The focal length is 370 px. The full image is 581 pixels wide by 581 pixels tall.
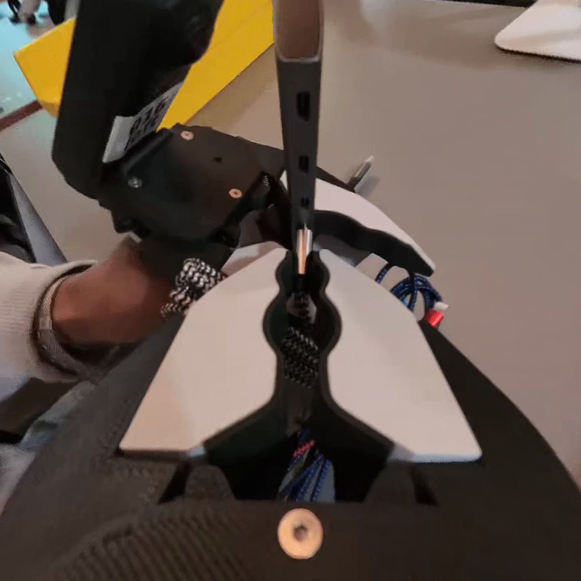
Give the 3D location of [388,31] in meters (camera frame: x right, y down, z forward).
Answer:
(0.131, -0.345, 0.475)

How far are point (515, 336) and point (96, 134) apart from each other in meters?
0.234

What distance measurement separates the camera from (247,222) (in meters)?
0.200

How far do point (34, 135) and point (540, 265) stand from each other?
2.189 ft

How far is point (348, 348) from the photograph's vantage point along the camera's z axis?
0.087 m

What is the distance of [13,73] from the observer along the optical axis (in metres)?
0.752

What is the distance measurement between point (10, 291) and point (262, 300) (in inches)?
7.63

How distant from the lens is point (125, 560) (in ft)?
0.162

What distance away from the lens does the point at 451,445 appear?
6.6 centimetres

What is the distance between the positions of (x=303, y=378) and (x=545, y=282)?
17.2cm

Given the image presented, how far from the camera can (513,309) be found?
221mm

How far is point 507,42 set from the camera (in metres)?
0.382

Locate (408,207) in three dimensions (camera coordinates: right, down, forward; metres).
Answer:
(0.095, -0.067, 0.290)

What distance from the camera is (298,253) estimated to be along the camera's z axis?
134 mm

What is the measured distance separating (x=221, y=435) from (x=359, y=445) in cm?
2.6

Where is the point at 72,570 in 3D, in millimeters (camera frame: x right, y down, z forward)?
(-27, 35, 49)

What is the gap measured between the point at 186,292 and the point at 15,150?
567 mm

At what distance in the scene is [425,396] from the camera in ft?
0.248
